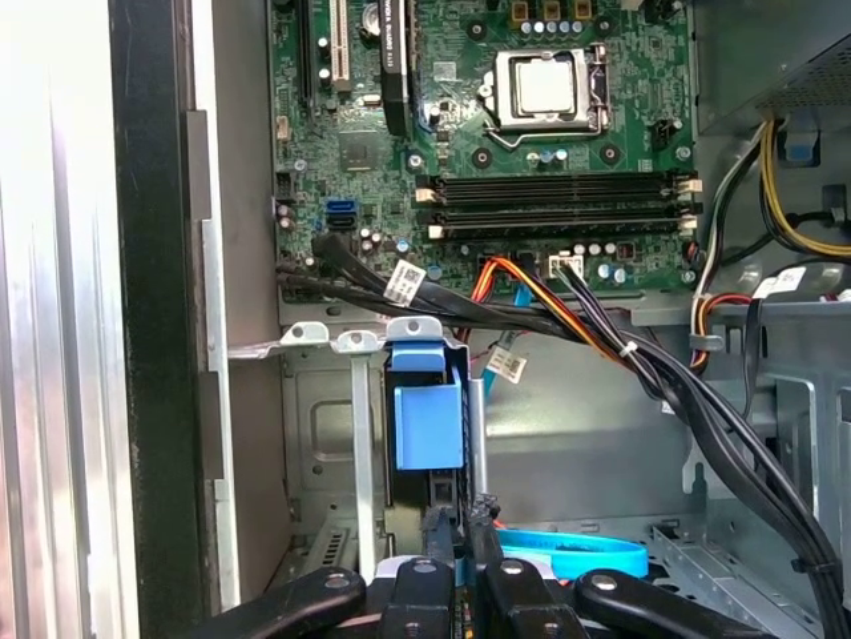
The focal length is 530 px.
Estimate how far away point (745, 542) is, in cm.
28.1
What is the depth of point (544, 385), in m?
0.326
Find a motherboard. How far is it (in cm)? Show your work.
Position in the image: (454, 133)
Edges: (275, 147), (692, 147)
Apparent span = 692 − 275 = 417 px
Real span ≈ 24.4 cm
Distance = focal length × real span ÷ apparent span = 530 × 24.4 ÷ 417 = 31.0 cm
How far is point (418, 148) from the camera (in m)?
0.305
